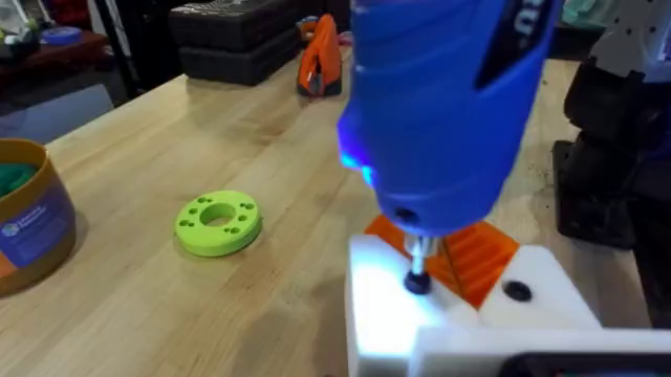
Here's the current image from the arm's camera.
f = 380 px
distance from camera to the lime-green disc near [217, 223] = 42.1 cm.
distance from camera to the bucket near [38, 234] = 34.2 cm.
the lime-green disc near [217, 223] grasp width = 8.5 cm.
